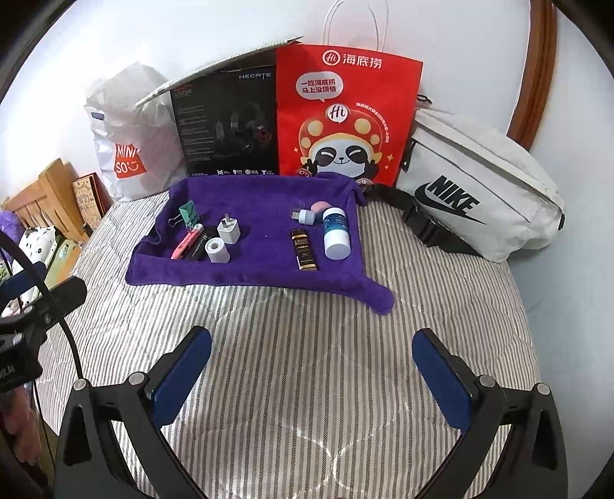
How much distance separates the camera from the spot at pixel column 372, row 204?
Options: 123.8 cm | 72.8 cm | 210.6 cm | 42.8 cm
42.8 cm
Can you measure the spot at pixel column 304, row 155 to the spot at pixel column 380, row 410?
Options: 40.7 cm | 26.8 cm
40.7 cm
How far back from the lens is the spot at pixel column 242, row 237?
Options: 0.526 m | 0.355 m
0.355 m
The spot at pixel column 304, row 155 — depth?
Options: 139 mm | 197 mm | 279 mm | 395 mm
395 mm
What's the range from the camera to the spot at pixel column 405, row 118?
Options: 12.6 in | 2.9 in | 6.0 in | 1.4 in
12.6 in
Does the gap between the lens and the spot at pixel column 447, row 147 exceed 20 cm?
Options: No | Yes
Yes
